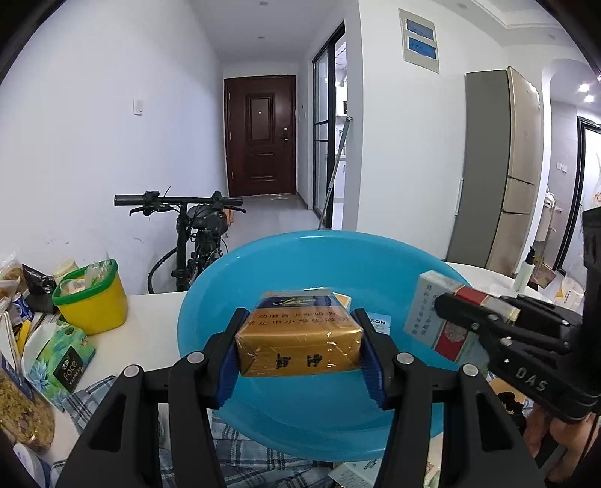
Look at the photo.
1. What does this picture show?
A black gripper holds a small wrapped box in front of a large blue basin on a cluttered table, with another gripper holding a box on the right.
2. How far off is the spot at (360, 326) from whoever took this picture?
Approx. 92 millimeters.
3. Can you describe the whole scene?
Robot-style grippers are handling small boxes around a blue basin on a white table cluttered with packets, containers and cloth. Behind it is a white-walled home with a bicycle by the left wall, a dark brown door at the end of a hallway and a tall grey fridge on the right.
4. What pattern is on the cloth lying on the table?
A checked pattern
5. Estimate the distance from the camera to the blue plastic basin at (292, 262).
Approx. 364 millimeters.
